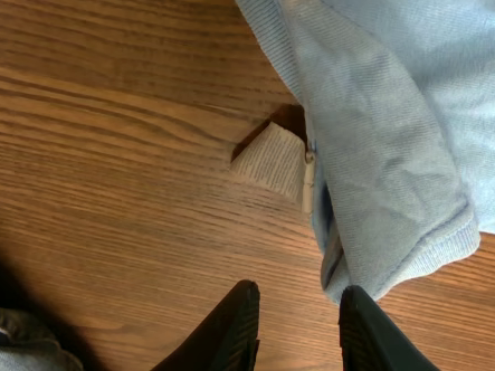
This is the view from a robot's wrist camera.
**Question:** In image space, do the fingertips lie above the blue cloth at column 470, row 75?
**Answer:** no

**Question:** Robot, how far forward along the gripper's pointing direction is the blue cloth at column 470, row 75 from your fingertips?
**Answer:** ~7 cm

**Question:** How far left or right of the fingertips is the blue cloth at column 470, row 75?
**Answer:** 6 cm to the right

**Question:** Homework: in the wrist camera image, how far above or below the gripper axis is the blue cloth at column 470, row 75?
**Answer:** 4 cm up

